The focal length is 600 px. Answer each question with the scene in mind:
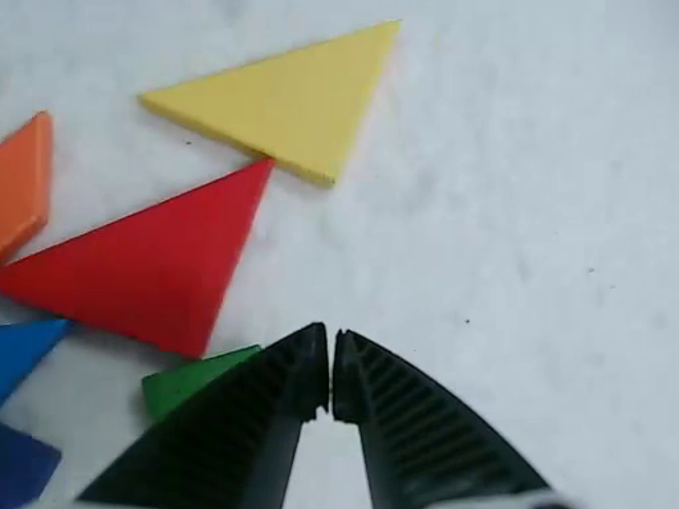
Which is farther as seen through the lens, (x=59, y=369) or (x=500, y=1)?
(x=500, y=1)

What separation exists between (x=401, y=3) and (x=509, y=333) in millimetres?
126

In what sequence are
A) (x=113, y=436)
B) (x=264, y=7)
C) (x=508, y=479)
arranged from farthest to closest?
(x=264, y=7), (x=113, y=436), (x=508, y=479)

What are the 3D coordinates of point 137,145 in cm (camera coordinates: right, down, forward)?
(-6.5, -3.5, 19.6)

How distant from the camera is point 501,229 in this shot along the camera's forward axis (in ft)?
0.68

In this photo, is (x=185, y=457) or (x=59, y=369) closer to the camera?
(x=185, y=457)

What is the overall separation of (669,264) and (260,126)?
6.08 inches

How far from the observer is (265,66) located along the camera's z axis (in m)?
0.20

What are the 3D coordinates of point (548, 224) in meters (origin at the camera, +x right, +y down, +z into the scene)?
(0.075, -0.011, 0.211)

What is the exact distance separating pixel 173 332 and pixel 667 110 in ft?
0.65

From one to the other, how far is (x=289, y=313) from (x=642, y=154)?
145mm

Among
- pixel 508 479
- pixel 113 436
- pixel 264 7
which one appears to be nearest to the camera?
pixel 508 479

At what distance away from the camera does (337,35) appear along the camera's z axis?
21.3 cm

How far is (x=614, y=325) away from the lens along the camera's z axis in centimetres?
20.8

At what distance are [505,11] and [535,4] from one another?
1.3cm

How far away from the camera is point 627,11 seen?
0.764 feet

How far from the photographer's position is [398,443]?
9.3 centimetres

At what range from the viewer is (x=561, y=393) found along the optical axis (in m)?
0.20

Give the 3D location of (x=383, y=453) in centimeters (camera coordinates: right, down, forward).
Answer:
(0.7, 3.0, 9.2)

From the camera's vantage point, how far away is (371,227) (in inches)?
7.92

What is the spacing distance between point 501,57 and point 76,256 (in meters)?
0.16

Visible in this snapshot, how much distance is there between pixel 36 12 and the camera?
199 mm

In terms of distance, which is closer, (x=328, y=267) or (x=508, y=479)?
(x=508, y=479)
